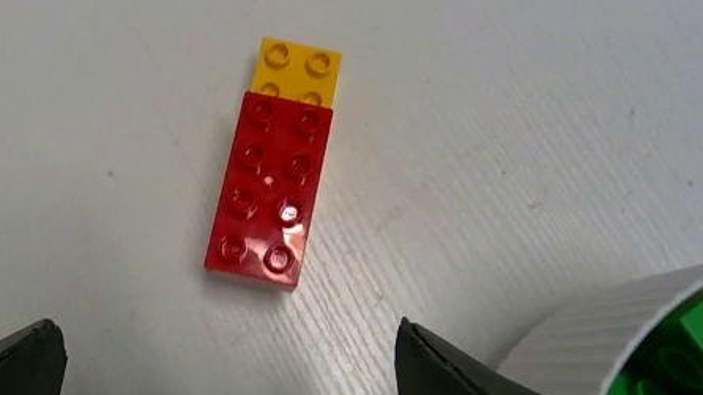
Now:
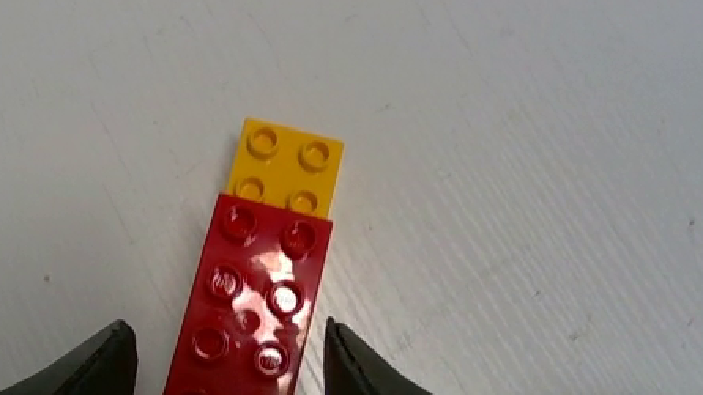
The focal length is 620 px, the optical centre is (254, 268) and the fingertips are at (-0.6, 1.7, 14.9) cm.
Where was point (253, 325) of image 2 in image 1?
[275, 186]
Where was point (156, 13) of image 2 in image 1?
out of view
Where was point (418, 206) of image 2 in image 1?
[404, 105]
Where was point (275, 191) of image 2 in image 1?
[287, 92]
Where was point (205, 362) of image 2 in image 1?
[240, 214]
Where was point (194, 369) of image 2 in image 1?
[231, 219]
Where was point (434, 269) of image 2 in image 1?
[418, 156]
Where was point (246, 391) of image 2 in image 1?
[272, 233]
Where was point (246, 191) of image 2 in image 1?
[266, 91]
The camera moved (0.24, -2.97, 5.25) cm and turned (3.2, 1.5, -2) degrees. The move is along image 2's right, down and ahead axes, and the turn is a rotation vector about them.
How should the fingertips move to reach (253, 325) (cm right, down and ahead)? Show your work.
Match in image 1: (275, 186)
Lens distortion: small
Without the rotation = (275, 186) rotated by (-3.2, -1.5, 2) degrees = (261, 222)
Shift in y = 222 - 325 = -103 px
Pixels from centre = 222 - 268 = -46 px
Depth = (focal length * move down - pixels from centre * move ahead) / shift = (620 * (-2.97) - (-46) * 5.25) / (-103) = (-1841.4 - (-241.5)) / (-103) = -1599.9 / (-103) = 15.5 cm
Right of the camera = (x - centre x) * depth / focal length = (253 - 254) * 15.5 / 620 = 0.0 cm
Down from the camera = (y - centre y) * depth / focal length = (325 - 268) * 15.5 / 620 = 1.4 cm
From the fingertips = (right, down, depth) - fingertips = (0.0, 1.4, 15.5) - (-0.6, 1.7, 14.9) = (0.6, -0.3, 0.6) cm
Between the fingers? maybe
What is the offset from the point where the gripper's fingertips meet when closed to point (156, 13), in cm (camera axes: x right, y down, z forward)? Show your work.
Match in image 1: out of view, so can't triangulate
Depth ≈ 21.6 cm
Right of the camera = (x - centre x) * depth / focal length = (156 - 254) * 21.6 / 620 = -3.4 cm
Down from the camera = (y - centre y) * depth / focal length = (13 - 268) * 21.6 / 620 = -8.9 cm
From the fingertips = (right, down, depth) - fingertips = (-3.4, -8.9, 21.6) - (-0.6, 1.7, 14.9) = (-2.8, -10.6, 6.7) cm
Between the fingers? no
